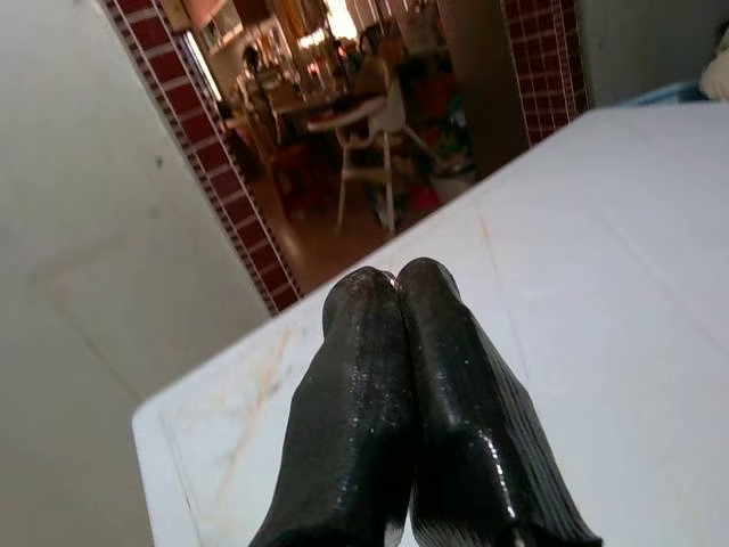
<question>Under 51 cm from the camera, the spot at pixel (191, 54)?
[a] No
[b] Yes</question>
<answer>a</answer>
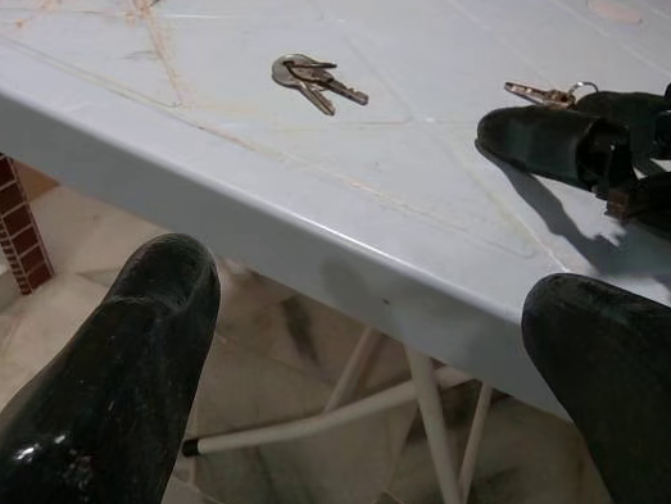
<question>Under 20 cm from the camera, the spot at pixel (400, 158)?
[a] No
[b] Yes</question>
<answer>a</answer>
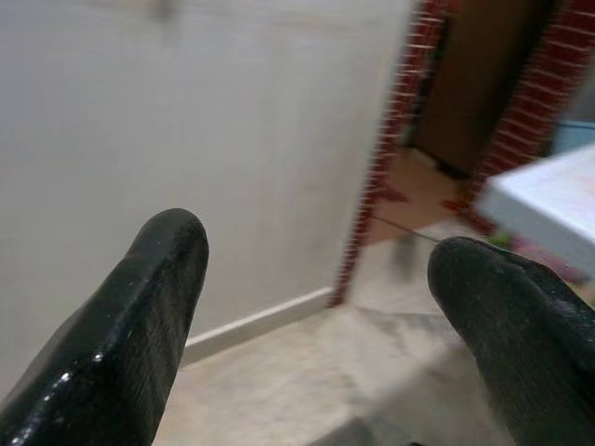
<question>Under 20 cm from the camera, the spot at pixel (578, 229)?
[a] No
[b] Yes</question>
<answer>a</answer>
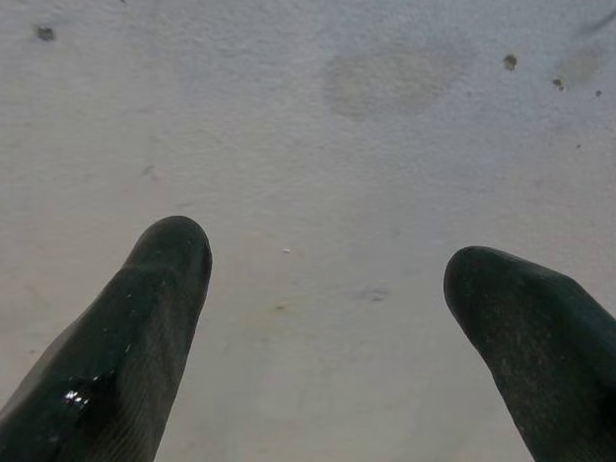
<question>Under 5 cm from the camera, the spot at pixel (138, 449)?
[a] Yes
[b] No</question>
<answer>b</answer>
